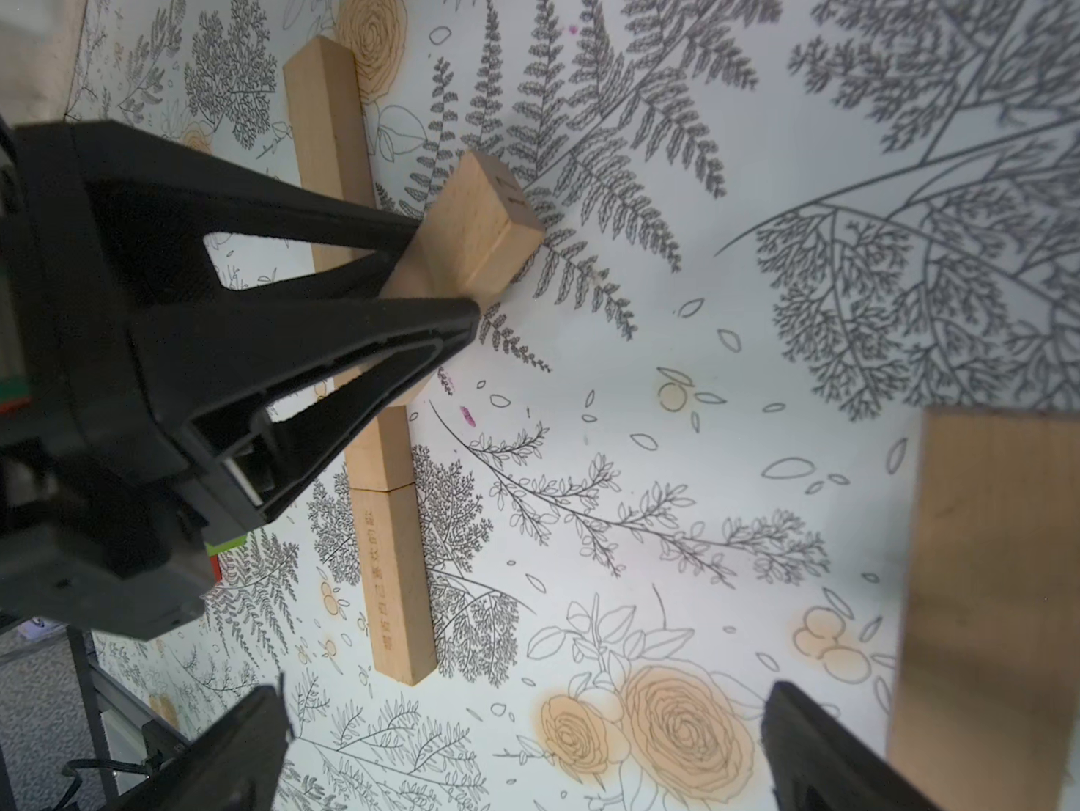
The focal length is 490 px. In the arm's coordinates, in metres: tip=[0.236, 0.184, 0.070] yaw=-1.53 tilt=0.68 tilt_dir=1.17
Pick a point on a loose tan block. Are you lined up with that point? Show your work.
Loose tan block: pixel (1002, 611)
Where the gripper would land if lowered straight down: (646, 581)
Gap right in the image ≈ 0.072 m
Gap up in the image ≈ 0.021 m (as if seen from straight overhead; perspective puts the point's pixel below the landing spot)
Image right, in the arm's axes = (cos(yaw), sin(yaw)) = (cos(-1.53), sin(-1.53)) = (0.041, -0.999)
Image up, in the arm's axes = (-sin(yaw), cos(yaw)) = (0.999, 0.041)
Move = gap right × image right + gap up × image up = 0.072 × (0.041, -0.999) + 0.021 × (0.999, 0.041) = (0.024, -0.071) m
Target = tip + move = (0.236, 0.184) + (0.024, -0.071) = (0.260, 0.113) m
Distance to move = √(0.024² + (-0.071)²) = 0.075 m
Lined up (within 0.02 m)? 0.075 ≥ 0.02, so no
